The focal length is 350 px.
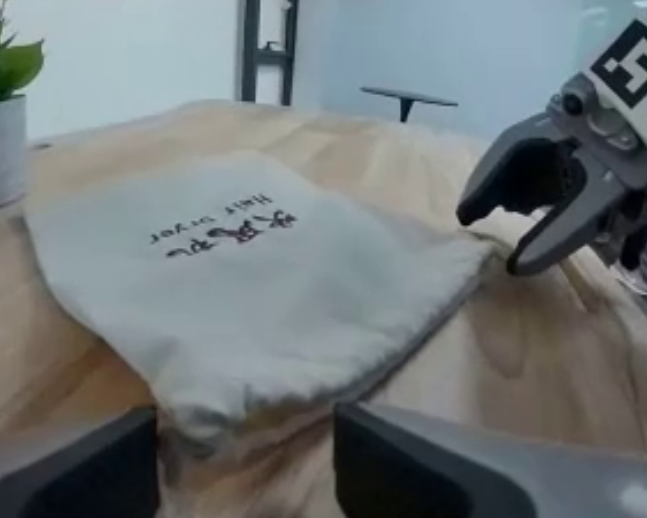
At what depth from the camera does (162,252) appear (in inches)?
7.79

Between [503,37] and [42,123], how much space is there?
366.4cm

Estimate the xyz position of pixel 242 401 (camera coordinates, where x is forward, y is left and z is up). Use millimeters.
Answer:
(115, 26, -50)

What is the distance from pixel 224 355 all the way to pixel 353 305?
0.257 ft

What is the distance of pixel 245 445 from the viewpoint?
11.7 cm

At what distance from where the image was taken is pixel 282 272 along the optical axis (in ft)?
0.650

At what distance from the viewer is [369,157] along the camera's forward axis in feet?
1.700

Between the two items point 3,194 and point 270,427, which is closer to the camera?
point 270,427

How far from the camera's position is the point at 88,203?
229 millimetres

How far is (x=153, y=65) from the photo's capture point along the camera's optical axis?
1107mm

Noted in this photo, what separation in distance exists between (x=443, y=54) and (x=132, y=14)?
2.944 meters

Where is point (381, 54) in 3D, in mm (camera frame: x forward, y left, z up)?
(3072, -615, 1923)

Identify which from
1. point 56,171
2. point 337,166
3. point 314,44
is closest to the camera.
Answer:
point 56,171

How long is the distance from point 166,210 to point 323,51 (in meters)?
2.814

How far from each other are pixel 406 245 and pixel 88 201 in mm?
250

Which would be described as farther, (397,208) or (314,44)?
(314,44)

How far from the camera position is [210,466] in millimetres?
111

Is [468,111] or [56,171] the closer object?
[56,171]

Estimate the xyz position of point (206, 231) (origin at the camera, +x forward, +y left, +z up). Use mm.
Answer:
(227, 79, 19)

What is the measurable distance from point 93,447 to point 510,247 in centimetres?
33.8

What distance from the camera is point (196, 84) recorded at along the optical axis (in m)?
1.455

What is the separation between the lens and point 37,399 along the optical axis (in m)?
0.109

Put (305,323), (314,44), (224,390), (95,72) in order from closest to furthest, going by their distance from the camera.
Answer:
(224,390) → (305,323) → (95,72) → (314,44)
